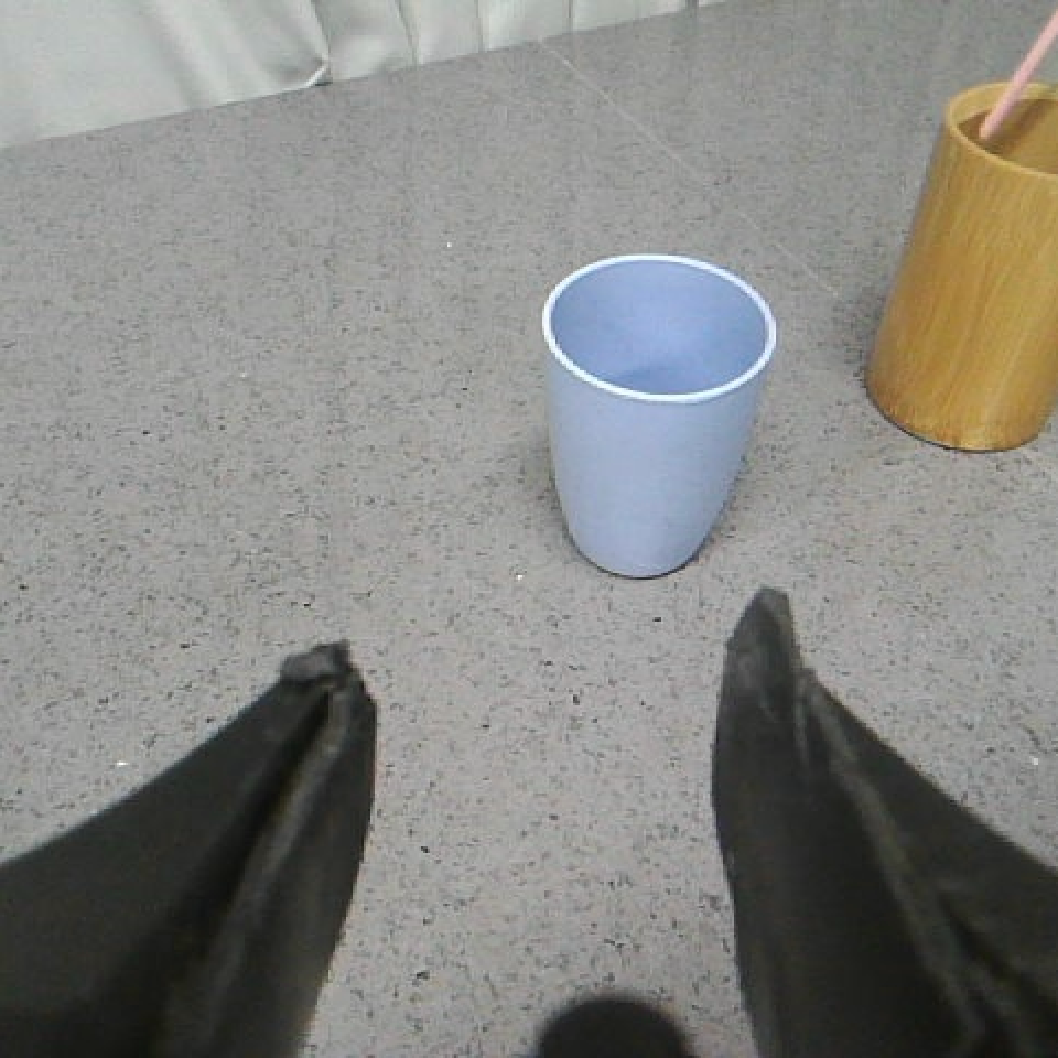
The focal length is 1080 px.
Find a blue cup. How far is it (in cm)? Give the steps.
Location: (662, 342)
Endpoints: (659, 256), (659, 574)
Size in the image = 574 - 256 = 318 px
True size ≈ 11.8 cm
Distance from the camera = focal length · true size / size in the image = 1080 · 11.8 / 318 = 40.1 cm
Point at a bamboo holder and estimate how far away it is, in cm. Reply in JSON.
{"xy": [1030, 214], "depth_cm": 39.5}
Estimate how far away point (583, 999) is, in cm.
31.2
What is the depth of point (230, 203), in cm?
60.1
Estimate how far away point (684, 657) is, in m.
0.395
